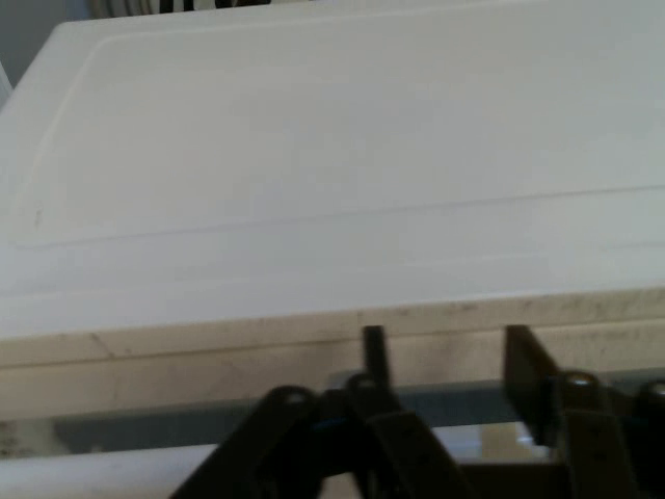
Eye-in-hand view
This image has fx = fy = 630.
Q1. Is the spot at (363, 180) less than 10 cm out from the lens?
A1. No.

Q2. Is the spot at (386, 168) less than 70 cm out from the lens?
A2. Yes.

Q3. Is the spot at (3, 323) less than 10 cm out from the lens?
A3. No.

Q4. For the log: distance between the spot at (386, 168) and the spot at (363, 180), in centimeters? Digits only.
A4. 1.4

